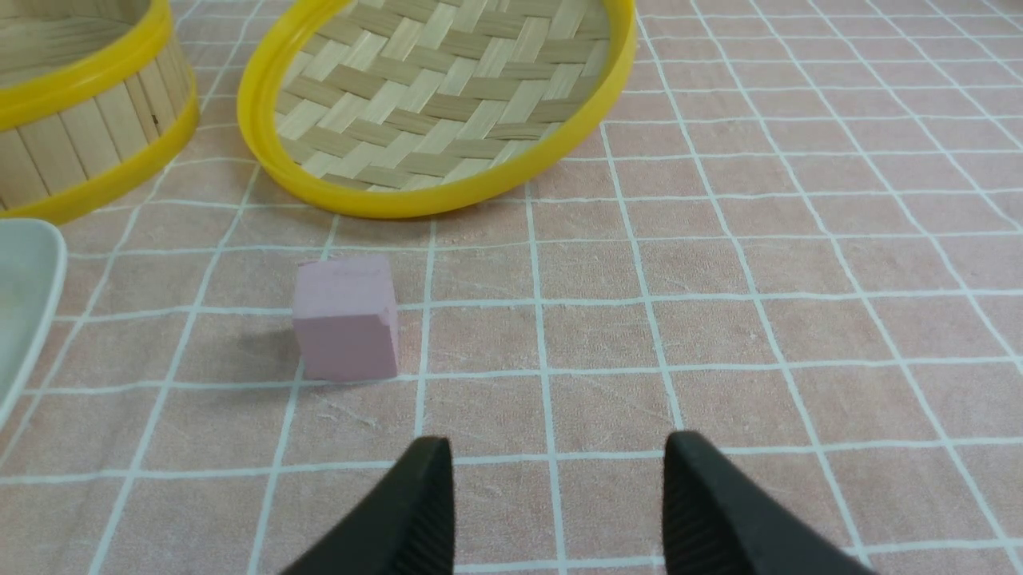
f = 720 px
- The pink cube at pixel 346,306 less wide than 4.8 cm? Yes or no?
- yes
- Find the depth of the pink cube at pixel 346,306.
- 0.265 m from the camera.
